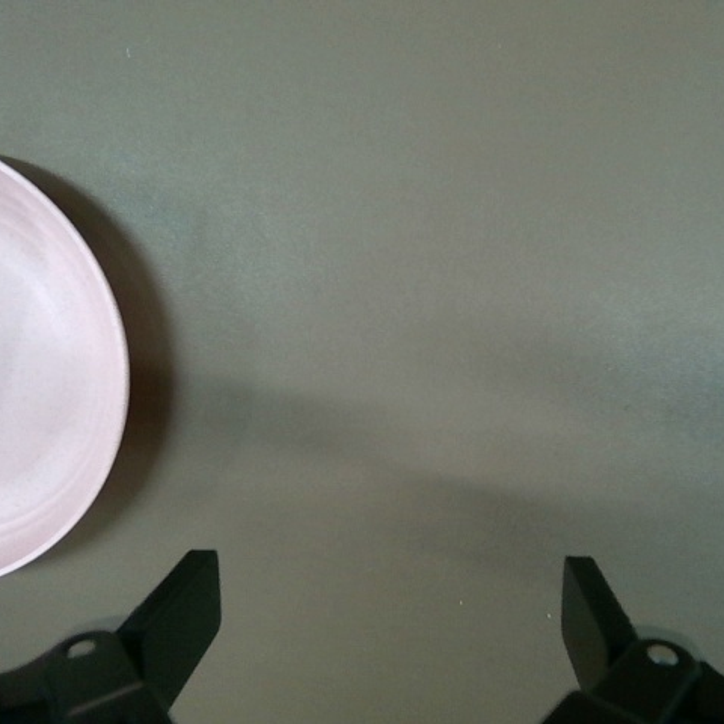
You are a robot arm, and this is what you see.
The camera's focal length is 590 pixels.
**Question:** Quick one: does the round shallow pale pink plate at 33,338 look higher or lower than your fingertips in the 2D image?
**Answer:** higher

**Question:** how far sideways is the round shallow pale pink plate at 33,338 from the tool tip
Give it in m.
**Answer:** left by 0.169 metres

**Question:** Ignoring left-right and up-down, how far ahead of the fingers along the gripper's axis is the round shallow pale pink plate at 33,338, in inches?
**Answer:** 4.2 inches

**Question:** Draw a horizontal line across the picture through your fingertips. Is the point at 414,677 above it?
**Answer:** no

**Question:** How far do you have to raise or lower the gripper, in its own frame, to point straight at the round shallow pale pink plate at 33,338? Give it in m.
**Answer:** up by 0.067 metres

